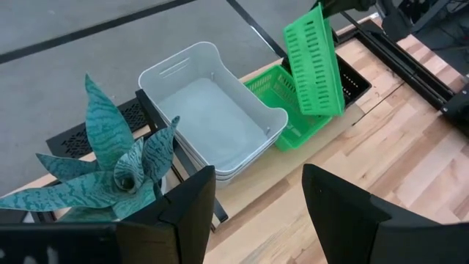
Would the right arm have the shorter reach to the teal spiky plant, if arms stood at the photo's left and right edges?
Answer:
no
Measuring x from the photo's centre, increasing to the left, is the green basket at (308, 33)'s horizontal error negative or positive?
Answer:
negative
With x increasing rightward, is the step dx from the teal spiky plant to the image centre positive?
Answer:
yes
